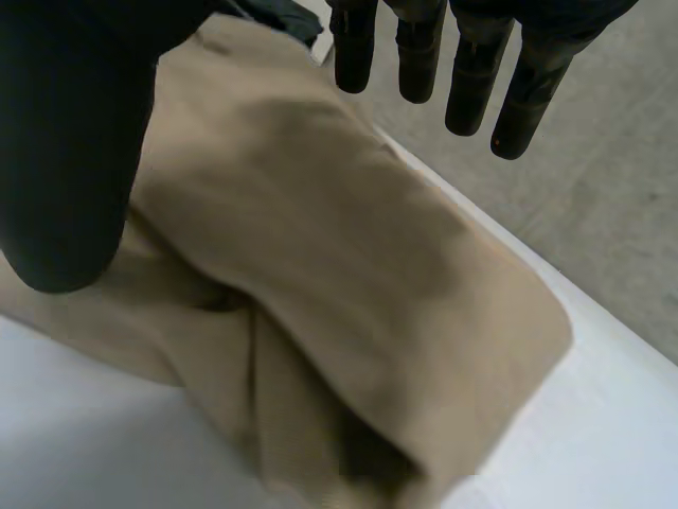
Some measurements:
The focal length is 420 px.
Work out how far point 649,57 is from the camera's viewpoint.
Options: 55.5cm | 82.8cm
55.5cm
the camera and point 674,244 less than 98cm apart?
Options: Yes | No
Yes
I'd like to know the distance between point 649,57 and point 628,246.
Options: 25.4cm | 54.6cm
25.4cm
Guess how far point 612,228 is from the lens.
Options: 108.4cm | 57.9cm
57.9cm
